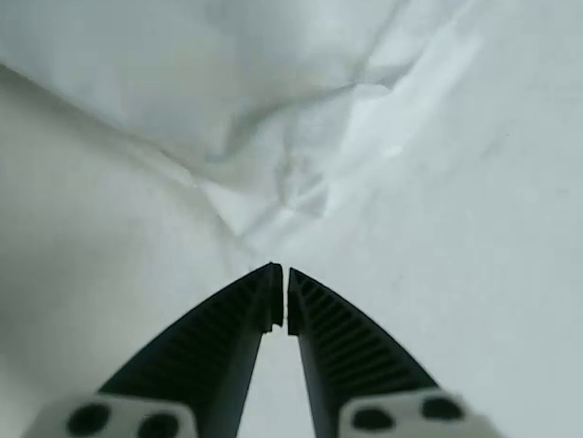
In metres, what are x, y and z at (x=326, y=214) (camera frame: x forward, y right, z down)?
(0.192, 0.016, -0.002)

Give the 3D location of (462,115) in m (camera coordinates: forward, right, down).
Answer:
(0.185, 0.074, -0.045)

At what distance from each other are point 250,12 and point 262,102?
0.04 meters

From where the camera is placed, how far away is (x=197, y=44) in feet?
0.58

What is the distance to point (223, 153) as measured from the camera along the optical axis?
0.18m

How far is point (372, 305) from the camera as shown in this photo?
20.2 cm

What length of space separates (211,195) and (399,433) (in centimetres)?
13.6

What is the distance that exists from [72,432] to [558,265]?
20.7 cm

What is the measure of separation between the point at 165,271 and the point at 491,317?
6.10 inches

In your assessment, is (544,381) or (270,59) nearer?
(270,59)

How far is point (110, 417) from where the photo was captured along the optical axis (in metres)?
0.07

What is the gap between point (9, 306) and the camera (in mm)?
197

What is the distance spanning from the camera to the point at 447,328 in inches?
8.10

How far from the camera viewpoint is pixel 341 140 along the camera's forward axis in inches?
7.30

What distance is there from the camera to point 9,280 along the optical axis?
0.19 meters

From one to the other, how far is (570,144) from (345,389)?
0.17m

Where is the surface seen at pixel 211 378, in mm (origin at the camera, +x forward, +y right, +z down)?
(88, -16, 32)

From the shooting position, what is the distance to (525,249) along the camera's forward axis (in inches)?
7.80

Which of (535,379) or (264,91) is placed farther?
(535,379)

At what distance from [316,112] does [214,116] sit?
0.04m
